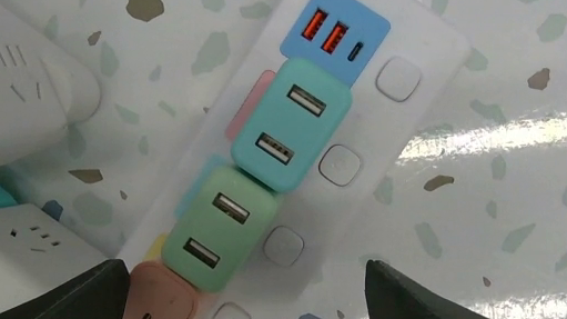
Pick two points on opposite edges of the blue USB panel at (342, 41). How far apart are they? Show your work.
True span: about 3.3 cm
Opposite edges: (301, 15), (369, 59)
Span in pixels = sqrt((369 - 301)^2 + (59 - 15)^2) = 81 px
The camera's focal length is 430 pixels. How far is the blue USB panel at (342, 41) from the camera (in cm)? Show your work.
Distance = focal length * true span / span in pixels = 430 * 3.3 / 81 = 17.5 cm
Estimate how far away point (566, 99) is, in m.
0.197
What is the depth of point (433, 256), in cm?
21.0
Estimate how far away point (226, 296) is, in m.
0.192
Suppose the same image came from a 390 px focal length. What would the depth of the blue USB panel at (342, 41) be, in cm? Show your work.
Distance = focal length * true span / span in pixels = 390 * 3.3 / 81 = 15.9 cm
